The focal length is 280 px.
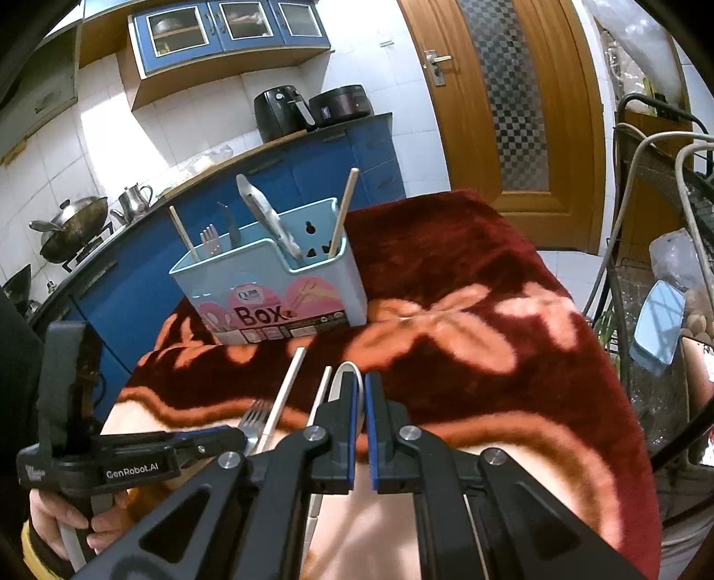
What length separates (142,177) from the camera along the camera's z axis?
873 mm

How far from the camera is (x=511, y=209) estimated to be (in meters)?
1.162

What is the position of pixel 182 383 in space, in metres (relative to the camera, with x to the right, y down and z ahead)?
(-0.205, 0.105, 0.263)

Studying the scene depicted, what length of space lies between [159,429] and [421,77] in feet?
5.318

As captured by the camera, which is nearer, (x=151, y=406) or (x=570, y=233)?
(x=151, y=406)

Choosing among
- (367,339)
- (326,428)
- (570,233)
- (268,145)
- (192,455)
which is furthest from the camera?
(570,233)

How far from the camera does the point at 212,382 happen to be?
24.9cm

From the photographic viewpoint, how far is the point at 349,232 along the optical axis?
1.500 feet

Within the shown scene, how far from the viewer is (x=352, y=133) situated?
1.161m

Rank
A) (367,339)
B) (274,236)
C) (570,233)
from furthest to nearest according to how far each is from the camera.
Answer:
(570,233) → (274,236) → (367,339)

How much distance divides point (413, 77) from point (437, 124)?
298 millimetres

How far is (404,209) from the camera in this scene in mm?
468

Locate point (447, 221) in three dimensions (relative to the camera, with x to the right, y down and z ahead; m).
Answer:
(0.131, -0.100, 0.378)

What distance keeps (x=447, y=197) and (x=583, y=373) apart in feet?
1.257

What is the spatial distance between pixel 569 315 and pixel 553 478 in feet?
0.460

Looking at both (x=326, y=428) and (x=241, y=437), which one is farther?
(x=241, y=437)

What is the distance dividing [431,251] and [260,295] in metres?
0.205

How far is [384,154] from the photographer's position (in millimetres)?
1374

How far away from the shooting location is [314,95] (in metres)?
1.460

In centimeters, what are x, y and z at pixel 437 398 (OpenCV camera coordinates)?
(5.5, 7.4, 17.3)

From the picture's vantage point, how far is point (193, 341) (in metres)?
0.361

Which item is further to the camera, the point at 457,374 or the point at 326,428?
the point at 457,374

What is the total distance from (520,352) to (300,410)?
0.175 metres
